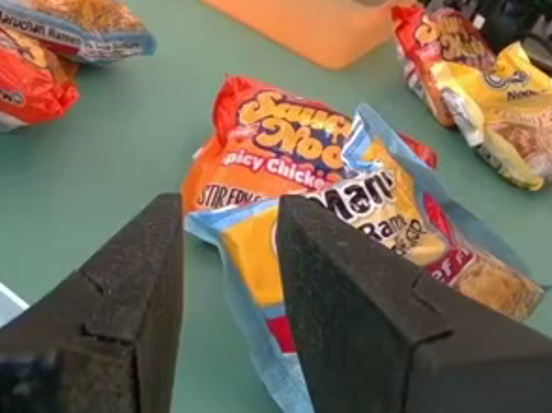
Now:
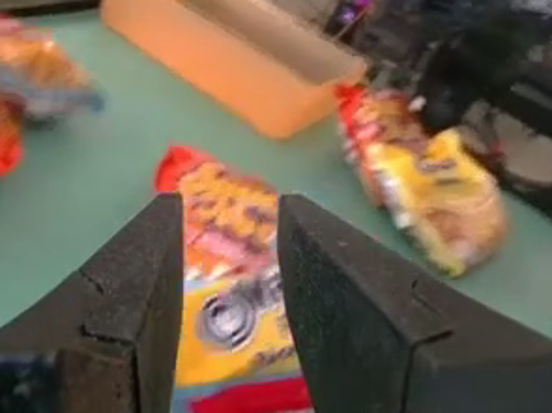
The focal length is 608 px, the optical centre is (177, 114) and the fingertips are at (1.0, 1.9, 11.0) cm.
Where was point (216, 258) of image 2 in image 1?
[284, 181]
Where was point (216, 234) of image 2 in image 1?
[283, 158]
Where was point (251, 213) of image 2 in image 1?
[317, 136]
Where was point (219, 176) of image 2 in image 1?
[280, 103]
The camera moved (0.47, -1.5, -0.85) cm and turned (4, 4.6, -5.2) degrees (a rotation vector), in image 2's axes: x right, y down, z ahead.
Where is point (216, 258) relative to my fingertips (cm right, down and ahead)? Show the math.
In image 1: (284, 181)
Lens distortion: small
With the camera's turn undone = (284, 181) rotated by (-4, -4.6, 5.2) degrees = (227, 231)
Parallax in y = 231 - 258 = -27 px
Pixels from centre = 231 - 114 = 117 px
Depth = (focal length * move down - pixels from centre * move ahead) / parallax = (608 * (-1.5) - 117 * (-0.85)) / (-27) = (-912 - (-99.45)) / (-27) = -812.55 / (-27) = 30.1 cm
Right of the camera = (x - centre x) * depth / focal length = (216 - 177) * 30.1 / 608 = 1.9 cm
Down from the camera = (y - centre y) * depth / focal length = (258 - 114) * 30.1 / 608 = 7.1 cm
From the fingertips = (right, down, depth) - fingertips = (1.9, 7.1, 30.1) - (1.0, 1.9, 11.0) = (0.9, 5.2, 19.1) cm
Between the fingers? no
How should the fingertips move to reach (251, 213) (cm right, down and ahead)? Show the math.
In image 1: (317, 136)
Lens distortion: small
With the camera's turn undone = (317, 136) rotated by (-4, -4.6, 5.2) degrees = (263, 188)
Parallax in y = 188 - 213 = -25 px
Pixels from centre = 188 - 114 = 74 px
Depth = (focal length * move down - pixels from centre * move ahead) / parallax = (608 * (-1.5) - 74 * (-0.85)) / (-25) = (-912 - (-62.9)) / (-25) = -849.1 / (-25) = 34.0 cm
Right of the camera = (x - centre x) * depth / focal length = (251 - 177) * 34.0 / 608 = 4.1 cm
Down from the camera = (y - centre y) * depth / focal length = (213 - 114) * 34.0 / 608 = 5.5 cm
From the fingertips = (right, down, depth) - fingertips = (4.1, 5.5, 34.0) - (1.0, 1.9, 11.0) = (3.1, 3.6, 23.0) cm
Between the fingers? no
